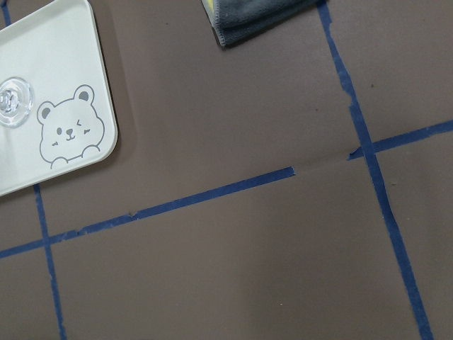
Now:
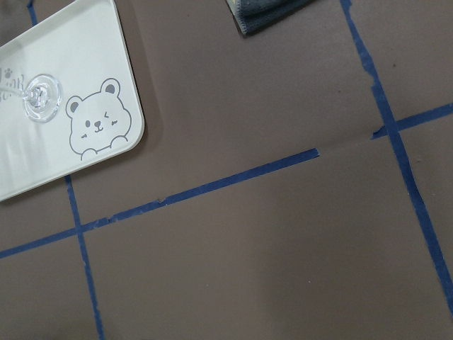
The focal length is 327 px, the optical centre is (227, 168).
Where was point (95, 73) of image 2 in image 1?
[68, 78]
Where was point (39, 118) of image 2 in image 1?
[9, 123]
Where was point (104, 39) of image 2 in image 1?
[79, 44]
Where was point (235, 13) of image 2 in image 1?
[214, 24]
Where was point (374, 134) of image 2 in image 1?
[351, 154]
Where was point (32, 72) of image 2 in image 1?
[3, 75]
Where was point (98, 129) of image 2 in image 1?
[70, 137]
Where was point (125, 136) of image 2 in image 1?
[97, 146]
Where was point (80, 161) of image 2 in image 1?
[50, 170]
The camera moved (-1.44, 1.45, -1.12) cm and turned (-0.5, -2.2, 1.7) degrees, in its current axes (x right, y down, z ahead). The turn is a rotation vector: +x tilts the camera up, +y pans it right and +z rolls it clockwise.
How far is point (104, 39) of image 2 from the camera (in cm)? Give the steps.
In image 1: (79, 44)
Lens distortion: small
Without the rotation = (79, 44) rotated by (0.5, 2.2, -1.7) degrees = (90, 47)
Shift in x = 90 - 104 = -14 px
Pixels from centre = 90 - 227 = -137 px
Depth = (focal length * move right - pixels from centre * move ahead) / shift = (327 * (-1.44) - (-137) * (-1.12)) / (-14) = (-470.88 - 153.44) / (-14) = -624.32 / (-14) = 44.6 cm
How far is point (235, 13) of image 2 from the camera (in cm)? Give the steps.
In image 1: (214, 24)
Lens distortion: small
Without the rotation = (214, 24) rotated by (0.5, 2.2, -1.7) degrees = (222, 21)
Shift in x = 222 - 235 = -13 px
Pixels from centre = 222 - 227 = -5 px
Depth = (focal length * move right - pixels from centre * move ahead) / shift = (327 * (-1.44) - (-5) * (-1.12)) / (-13) = (-470.88 - 5.6) / (-13) = -476.48 / (-13) = 36.7 cm
